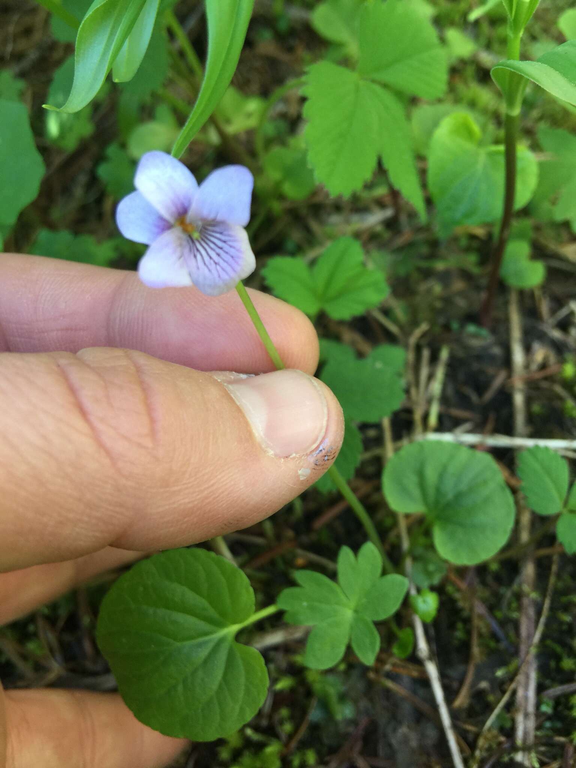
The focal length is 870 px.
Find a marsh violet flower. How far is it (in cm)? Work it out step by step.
Position in the image: (189, 225)
Edge pixels: (137, 167), (240, 279)
Apparent size = sqrt((240 - 137)**2 + (279 - 167)**2) = 152 px
Real size ~ 2.1 cm
Depth = focal length * real size / apparent size = 870 * 2.1 / 152 = 12.0 cm
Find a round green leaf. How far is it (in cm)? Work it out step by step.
Position in the image: (183, 644)
Edge pixels: (155, 555), (213, 738)
Apparent size = sqrt((213 - 155)**2 + (738 - 555)**2) = 192 px
Real size ~ 3.3 cm
Depth = focal length * real size / apparent size = 870 * 3.3 / 192 = 15.0 cm
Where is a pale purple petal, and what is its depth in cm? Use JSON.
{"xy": [165, 184], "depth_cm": 12.2}
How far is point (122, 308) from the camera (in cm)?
16.5
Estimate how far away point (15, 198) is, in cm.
16.7
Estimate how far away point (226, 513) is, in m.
0.134
